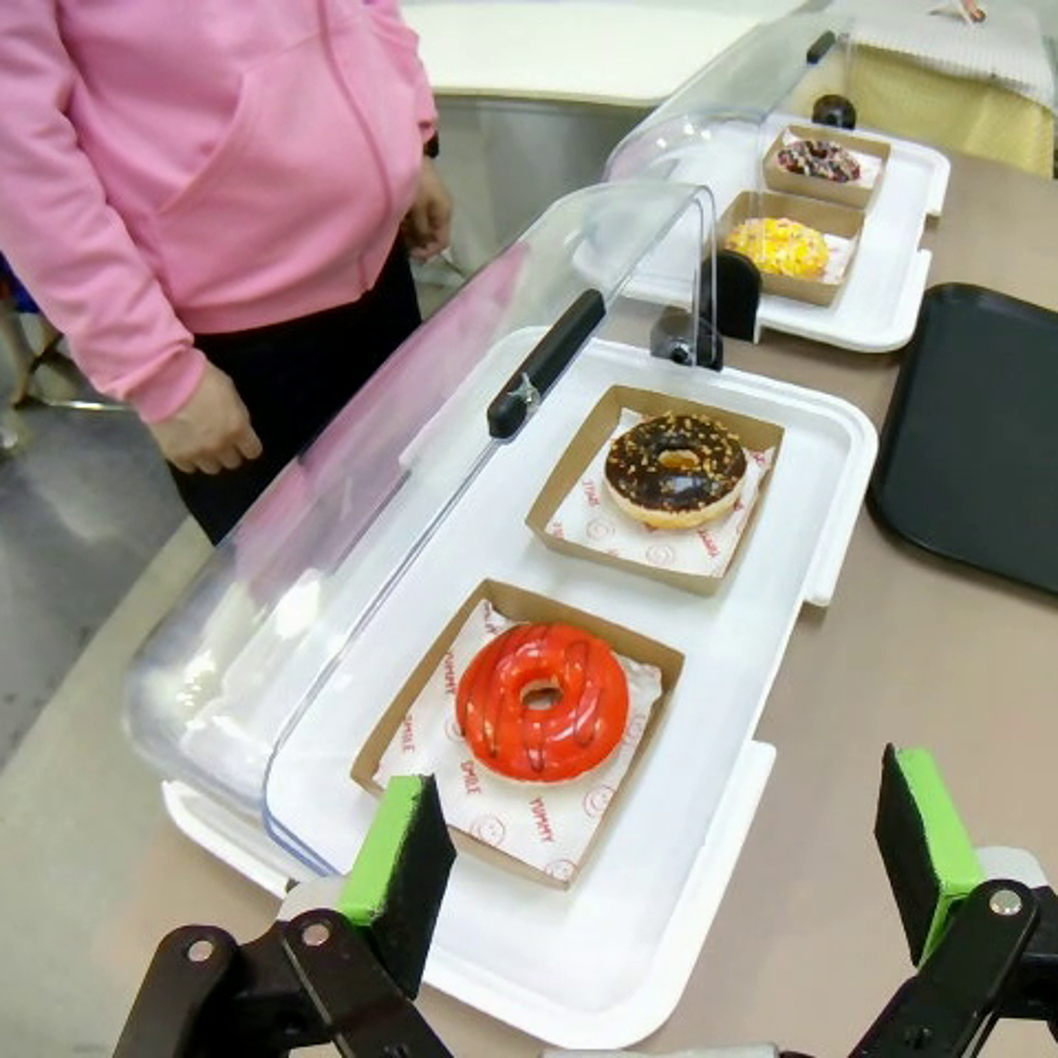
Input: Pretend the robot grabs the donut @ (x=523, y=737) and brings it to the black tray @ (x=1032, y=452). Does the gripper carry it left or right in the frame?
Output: right
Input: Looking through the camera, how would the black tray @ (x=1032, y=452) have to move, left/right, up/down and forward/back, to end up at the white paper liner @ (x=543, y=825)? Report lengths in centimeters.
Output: left 36.9cm; down 21.9cm; back 15.9cm
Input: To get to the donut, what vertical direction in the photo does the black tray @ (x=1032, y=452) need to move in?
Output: down
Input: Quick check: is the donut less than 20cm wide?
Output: yes
